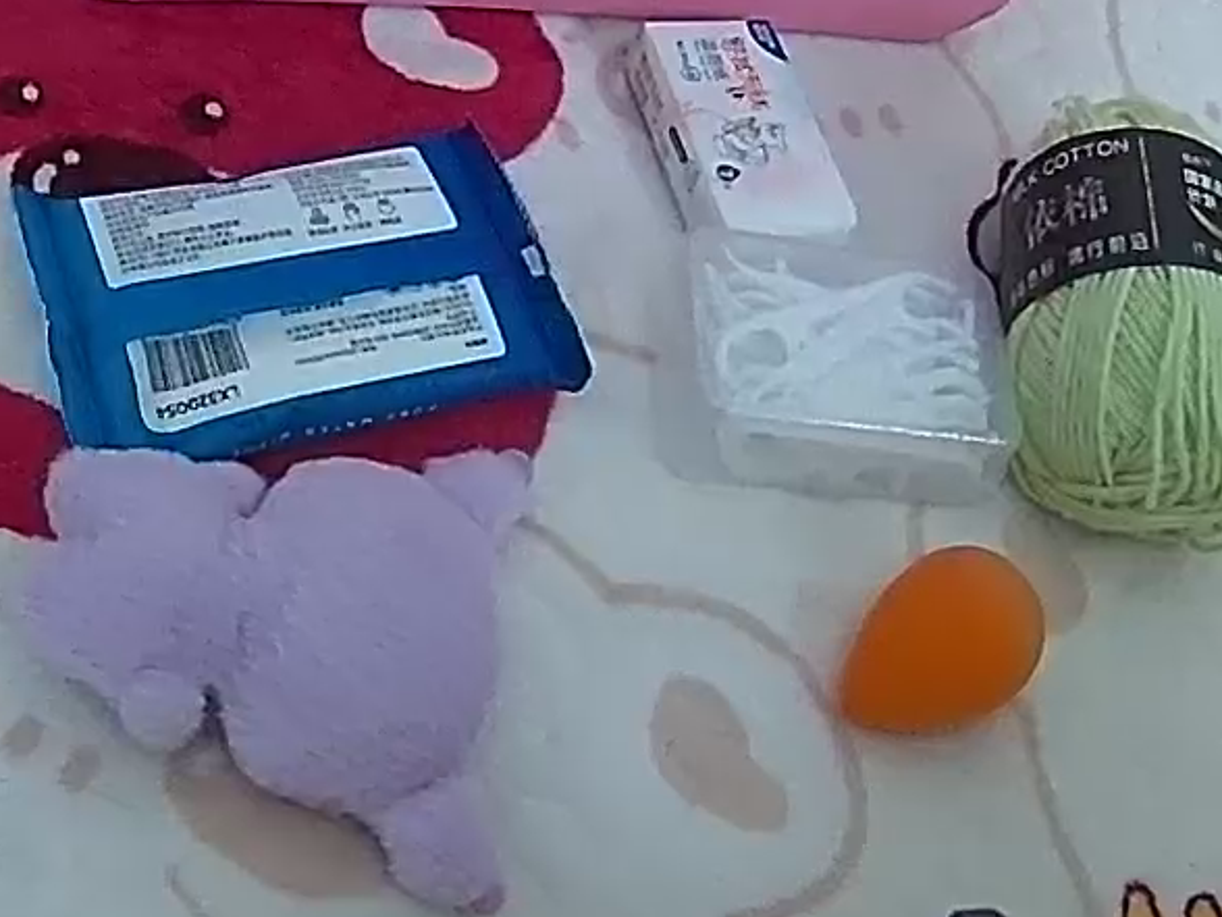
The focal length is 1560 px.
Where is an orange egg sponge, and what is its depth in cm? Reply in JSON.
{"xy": [944, 639], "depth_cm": 34.1}
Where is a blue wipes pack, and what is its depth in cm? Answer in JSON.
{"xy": [285, 312], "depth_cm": 36.4}
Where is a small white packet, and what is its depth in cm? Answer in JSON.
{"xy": [747, 125], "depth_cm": 41.1}
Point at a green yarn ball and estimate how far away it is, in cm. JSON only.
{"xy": [1148, 344], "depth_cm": 34.0}
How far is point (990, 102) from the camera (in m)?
0.45
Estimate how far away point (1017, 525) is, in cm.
38.6
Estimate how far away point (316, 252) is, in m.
0.37
